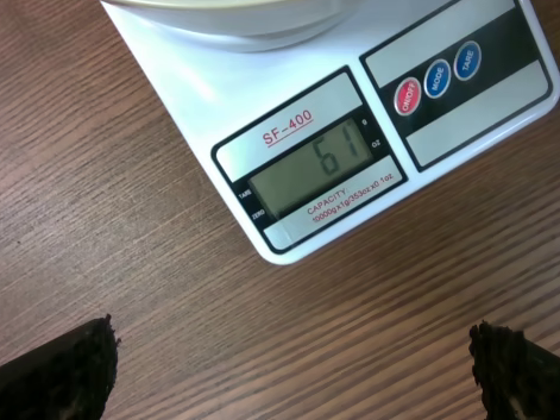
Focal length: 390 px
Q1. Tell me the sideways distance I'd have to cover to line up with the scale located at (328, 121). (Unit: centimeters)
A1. Right 1 centimeter

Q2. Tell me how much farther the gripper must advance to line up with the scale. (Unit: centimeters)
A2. ~9 centimeters

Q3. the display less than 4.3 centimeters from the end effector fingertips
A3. No

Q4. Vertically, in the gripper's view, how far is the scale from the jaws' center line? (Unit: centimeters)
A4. Up 3 centimeters

